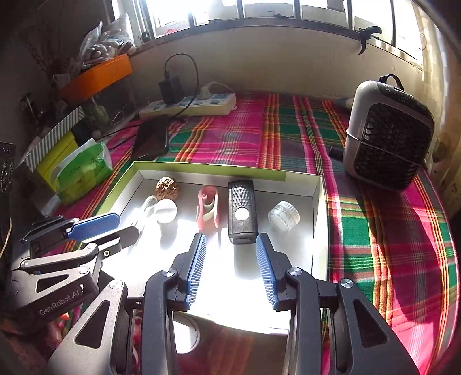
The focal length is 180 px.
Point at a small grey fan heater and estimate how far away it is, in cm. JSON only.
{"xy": [378, 145], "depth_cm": 14.2}
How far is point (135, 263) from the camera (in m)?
0.16
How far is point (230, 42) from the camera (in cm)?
33.1
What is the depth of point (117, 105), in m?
0.43
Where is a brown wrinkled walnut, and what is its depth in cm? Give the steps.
Location: (167, 189)
Endpoints: (155, 188), (180, 188)
Size in the image = 180 - 155 = 25 px
True size ≈ 2.9 cm
Depth = focal length × true size / size in the image = 180 × 2.9 / 25 = 20.9 cm
